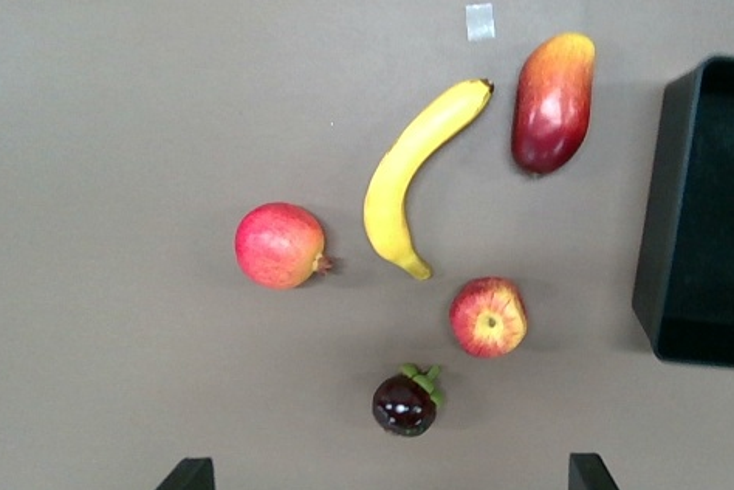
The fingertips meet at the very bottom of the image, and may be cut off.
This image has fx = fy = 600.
> Depth reading at the box near 661,267? Tell me briefly.
Estimated at 18.6 inches.
> Quick one: lateral offset from the jaws to the box near 661,267? Tell me briefly.
7.5 inches to the right, more or less.
